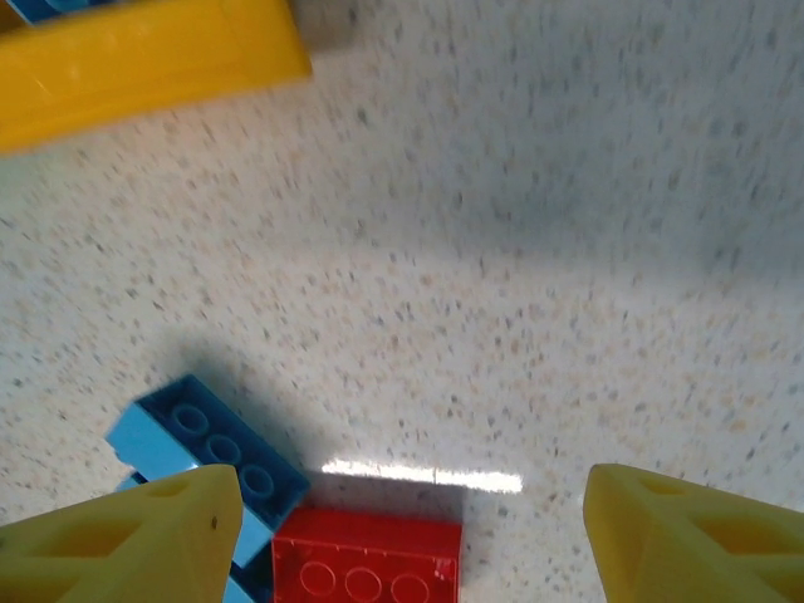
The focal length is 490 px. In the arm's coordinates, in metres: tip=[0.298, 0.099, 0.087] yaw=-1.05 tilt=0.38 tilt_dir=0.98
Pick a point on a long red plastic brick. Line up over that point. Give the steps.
Long red plastic brick: pixel (333, 555)
Going straight down, the gripper lands at: (450, 379)
Error right in the image: about -0.038 m
Error up in the image: about -0.059 m
Image right, in the arm's axes = (cos(yaw), sin(yaw)) = (cos(-1.05), sin(-1.05)) = (0.498, -0.867)
Image up, in the arm's axes = (-sin(yaw), cos(yaw)) = (0.867, 0.498)
Move = error right * image right + error up * image up = -0.038 * (0.498, -0.867) + (-0.059) * (0.867, 0.498) = (-0.070, 0.004) m
Goal = tip + move = (0.298, 0.099) + (-0.070, 0.004) = (0.228, 0.103) m
Length of the move = sqrt((-0.070)^2 + 0.004^2) = 0.070 m
Lined up before the move (within 0.02 m)? 0.070 >= 0.02, so no
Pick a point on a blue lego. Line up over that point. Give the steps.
Blue lego: pixel (177, 430)
Going straight down, the gripper lands at: (450, 379)
Error right in the image: about -0.091 m
Error up in the image: about -0.016 m
Image right, in the arm's axes = (cos(yaw), sin(yaw)) = (cos(-1.05), sin(-1.05)) = (0.498, -0.867)
Image up, in the arm's axes = (-sin(yaw), cos(yaw)) = (0.867, 0.498)
Move = error right * image right + error up * image up = -0.091 * (0.498, -0.867) + (-0.016) * (0.867, 0.498) = (-0.059, 0.071) m
Goal = tip + move = (0.298, 0.099) + (-0.059, 0.071) = (0.239, 0.170) m
Length of the move = sqrt((-0.059)^2 + 0.071^2) = 0.092 m
Lined up before the move (within 0.02 m)? 0.092 >= 0.02, so no
